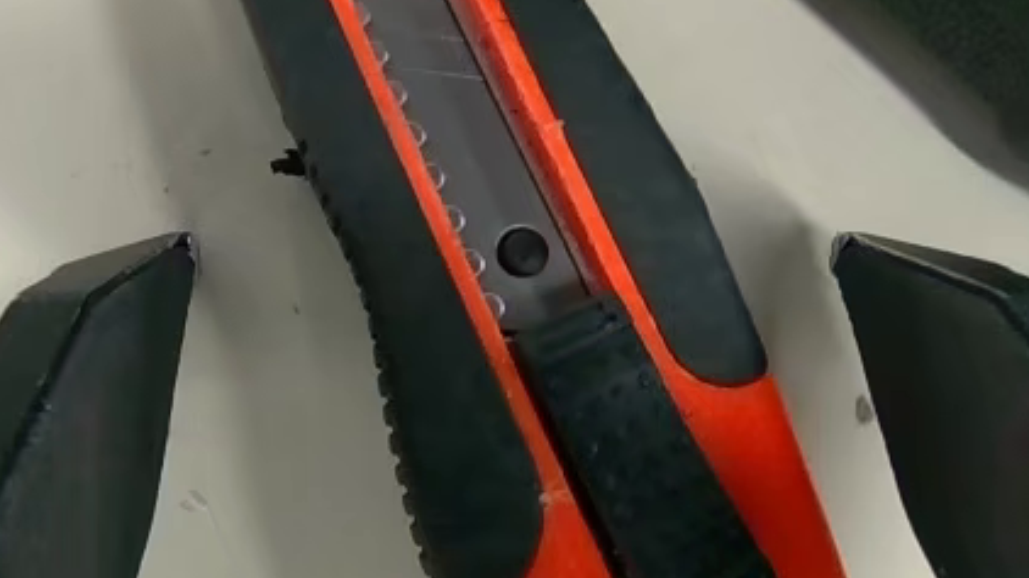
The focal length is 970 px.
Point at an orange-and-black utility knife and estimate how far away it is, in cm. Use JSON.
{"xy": [627, 552], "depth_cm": 7.8}
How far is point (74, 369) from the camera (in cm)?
7.1
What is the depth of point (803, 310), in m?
0.104
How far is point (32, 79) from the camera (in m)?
0.102
